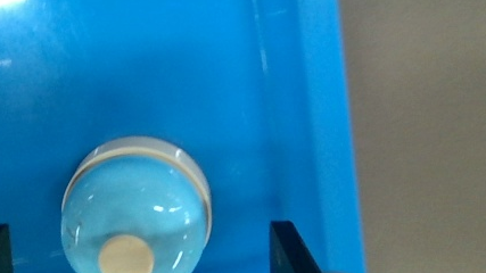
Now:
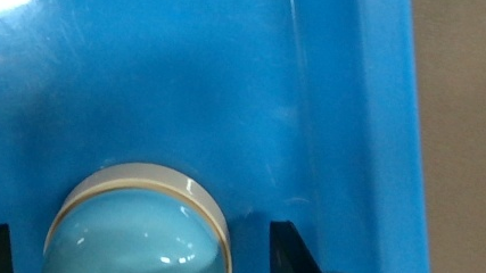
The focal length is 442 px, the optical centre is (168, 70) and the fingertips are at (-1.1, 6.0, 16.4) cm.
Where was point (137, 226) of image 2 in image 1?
[135, 183]
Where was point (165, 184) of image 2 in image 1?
[158, 152]
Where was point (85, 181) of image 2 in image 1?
[93, 152]
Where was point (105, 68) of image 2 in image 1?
[108, 61]
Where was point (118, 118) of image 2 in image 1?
[119, 101]
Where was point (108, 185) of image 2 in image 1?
[112, 154]
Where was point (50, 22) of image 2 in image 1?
[62, 23]
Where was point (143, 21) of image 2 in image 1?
[138, 17]
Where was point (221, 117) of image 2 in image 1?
[202, 97]
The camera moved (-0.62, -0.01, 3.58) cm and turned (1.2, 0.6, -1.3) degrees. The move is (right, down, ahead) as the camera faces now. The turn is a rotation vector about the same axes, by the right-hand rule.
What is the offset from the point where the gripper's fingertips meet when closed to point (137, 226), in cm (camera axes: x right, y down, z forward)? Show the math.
Same point in image 1: (135, 183)
Lens distortion: small
Corrected for the turn = (135, 183) rotated by (-1.2, -0.6, 1.3) degrees = (127, 192)
Shift in y = 192 - 226 = -34 px
Pixels from centre = 192 - 70 = 122 px
Depth = (focal length × move down - pixels from centre × move ahead) / shift = (442 × (-0.01) - 122 × 3.58) / (-34) = (-4.42 - 436.76) / (-34) = -441.18 / (-34) = 13.0 cm
Right of the camera = (x - centre x) × depth / focal length = (137 - 168) × 13.0 / 442 = -0.9 cm
Down from the camera = (y - centre y) × depth / focal length = (226 - 70) × 13.0 / 442 = 4.6 cm
Offset = (right, down, depth) - fingertips = (-0.9, 4.6, 13.0) - (-1.1, 6.0, 16.4) = (0.2, -1.4, -3.4) cm
Between the fingers? maybe
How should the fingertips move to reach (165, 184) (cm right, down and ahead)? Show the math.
Same point in image 1: (158, 152)
Lens distortion: small
Corrected for the turn = (158, 152) rotated by (-1.2, -0.6, 1.3) degrees = (151, 161)
Shift in y = 161 - 184 = -23 px
Pixels from centre = 161 - 70 = 91 px
Depth = (focal length × move down - pixels from centre × move ahead) / shift = (442 × (-0.01) - 91 × 3.58) / (-23) = (-4.42 - 325.78) / (-23) = -330.2 / (-23) = 14.4 cm
Right of the camera = (x - centre x) × depth / focal length = (165 - 168) × 14.4 / 442 = -0.1 cm
Down from the camera = (y - centre y) × depth / focal length = (184 - 70) × 14.4 / 442 = 3.7 cm
Offset = (right, down, depth) - fingertips = (-0.1, 3.7, 14.4) - (-1.1, 6.0, 16.4) = (1.0, -2.3, -2.0) cm
Between the fingers? no
